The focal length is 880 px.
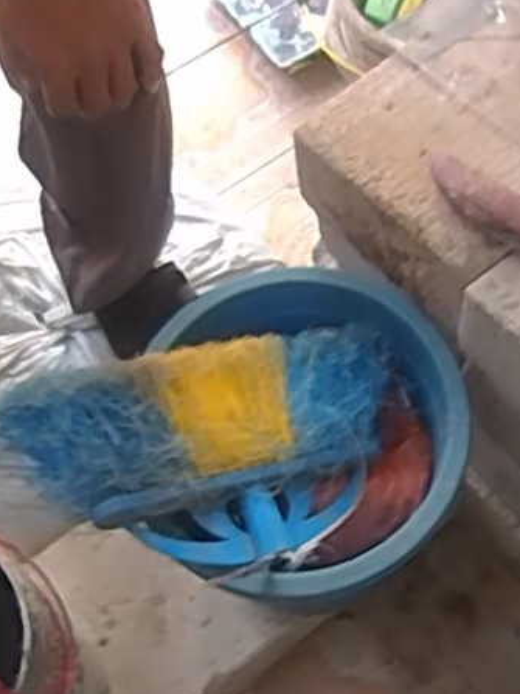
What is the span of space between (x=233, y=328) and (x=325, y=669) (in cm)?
38.4

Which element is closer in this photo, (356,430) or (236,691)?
(356,430)

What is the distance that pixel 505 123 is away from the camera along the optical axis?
68.0 cm

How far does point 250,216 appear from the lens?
1176 millimetres

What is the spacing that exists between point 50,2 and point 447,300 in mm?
359

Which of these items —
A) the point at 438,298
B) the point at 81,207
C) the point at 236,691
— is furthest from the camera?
the point at 236,691

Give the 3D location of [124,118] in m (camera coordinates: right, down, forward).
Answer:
(-0.100, -0.170, 0.646)

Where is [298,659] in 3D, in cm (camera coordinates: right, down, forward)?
(4.0, 30.4, 90.4)

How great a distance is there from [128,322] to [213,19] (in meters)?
0.613

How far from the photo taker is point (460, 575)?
3.076 feet

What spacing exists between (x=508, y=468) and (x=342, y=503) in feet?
0.688

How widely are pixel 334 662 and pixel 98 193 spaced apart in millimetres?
514

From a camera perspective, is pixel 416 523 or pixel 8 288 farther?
pixel 8 288

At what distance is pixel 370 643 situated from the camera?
0.912 meters

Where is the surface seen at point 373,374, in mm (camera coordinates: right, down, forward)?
(91, 21, 702)

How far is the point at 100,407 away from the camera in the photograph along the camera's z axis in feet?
2.031

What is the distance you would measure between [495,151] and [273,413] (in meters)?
0.267

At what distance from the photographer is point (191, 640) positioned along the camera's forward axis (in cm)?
81.2

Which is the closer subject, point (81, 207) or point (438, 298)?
point (438, 298)

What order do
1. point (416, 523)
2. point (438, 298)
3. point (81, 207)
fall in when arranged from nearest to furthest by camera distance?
1. point (416, 523)
2. point (438, 298)
3. point (81, 207)

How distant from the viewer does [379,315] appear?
70.4 centimetres

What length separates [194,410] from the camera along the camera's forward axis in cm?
64.7

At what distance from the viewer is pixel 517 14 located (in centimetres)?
74.3
